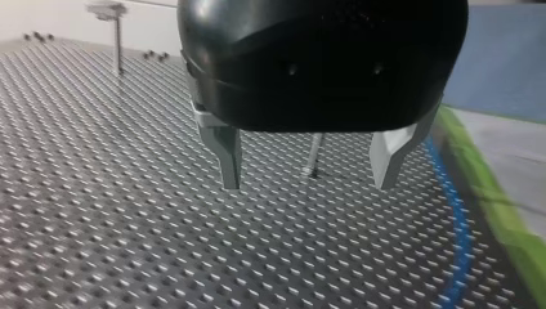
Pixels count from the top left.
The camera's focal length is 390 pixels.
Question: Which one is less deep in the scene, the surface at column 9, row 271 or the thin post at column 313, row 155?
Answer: The surface at column 9, row 271 is closer to the camera.

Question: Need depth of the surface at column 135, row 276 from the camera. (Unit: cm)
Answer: It's roughly 28.4 cm from the lens.

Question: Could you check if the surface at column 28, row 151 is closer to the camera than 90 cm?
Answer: Yes.

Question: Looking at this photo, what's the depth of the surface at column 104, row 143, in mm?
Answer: It's about 448 mm away.

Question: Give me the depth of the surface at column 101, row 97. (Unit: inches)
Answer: Close to 22.3 in.

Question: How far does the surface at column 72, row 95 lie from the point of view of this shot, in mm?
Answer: Looks like 555 mm.

